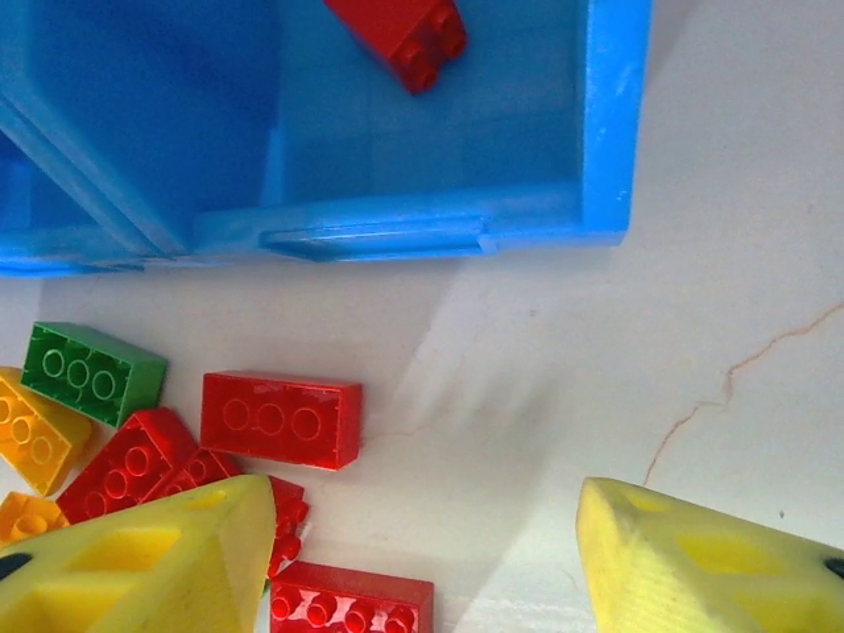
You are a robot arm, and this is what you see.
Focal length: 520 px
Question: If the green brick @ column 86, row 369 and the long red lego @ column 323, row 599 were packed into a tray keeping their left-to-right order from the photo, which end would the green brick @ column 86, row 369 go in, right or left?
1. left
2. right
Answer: 1

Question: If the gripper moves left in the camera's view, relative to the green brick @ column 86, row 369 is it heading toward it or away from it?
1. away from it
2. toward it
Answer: 2

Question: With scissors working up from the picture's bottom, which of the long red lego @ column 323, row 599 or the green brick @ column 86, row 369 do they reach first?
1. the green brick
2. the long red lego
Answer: 2

